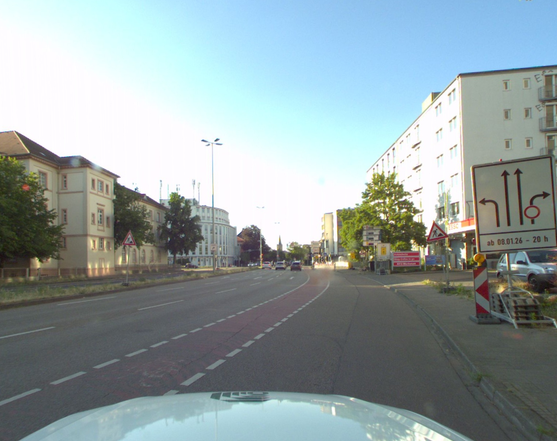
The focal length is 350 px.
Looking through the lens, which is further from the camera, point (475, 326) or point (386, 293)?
point (386, 293)

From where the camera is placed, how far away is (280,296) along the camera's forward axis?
48.7ft

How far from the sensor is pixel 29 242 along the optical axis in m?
28.8

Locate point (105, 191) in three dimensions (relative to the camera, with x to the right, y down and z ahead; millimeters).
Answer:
(-21697, -3625, 42278)

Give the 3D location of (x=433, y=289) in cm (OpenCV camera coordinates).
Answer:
(701, 322, 1719)

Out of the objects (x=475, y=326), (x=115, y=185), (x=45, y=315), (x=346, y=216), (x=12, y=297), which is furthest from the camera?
(x=346, y=216)

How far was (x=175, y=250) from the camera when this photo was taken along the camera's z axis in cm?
6857

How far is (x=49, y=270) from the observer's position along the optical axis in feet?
118

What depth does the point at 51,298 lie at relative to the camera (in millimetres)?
11768

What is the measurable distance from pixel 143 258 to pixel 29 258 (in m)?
31.3

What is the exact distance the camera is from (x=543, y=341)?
20.6 ft

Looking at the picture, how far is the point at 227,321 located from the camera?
8.72 m

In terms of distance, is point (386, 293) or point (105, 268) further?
point (105, 268)

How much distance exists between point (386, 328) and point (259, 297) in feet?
23.0

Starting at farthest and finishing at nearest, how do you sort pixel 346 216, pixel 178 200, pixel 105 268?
pixel 178 200, pixel 346 216, pixel 105 268

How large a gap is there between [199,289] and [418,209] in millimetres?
36888

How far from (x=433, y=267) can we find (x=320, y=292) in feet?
73.5

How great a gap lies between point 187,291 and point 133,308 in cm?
693

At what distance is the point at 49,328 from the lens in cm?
721

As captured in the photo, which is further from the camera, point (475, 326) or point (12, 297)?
point (12, 297)

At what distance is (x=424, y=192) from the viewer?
4592 cm

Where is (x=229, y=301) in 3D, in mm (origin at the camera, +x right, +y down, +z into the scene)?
(-1884, 2986, 12863)

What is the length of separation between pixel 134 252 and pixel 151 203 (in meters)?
11.0
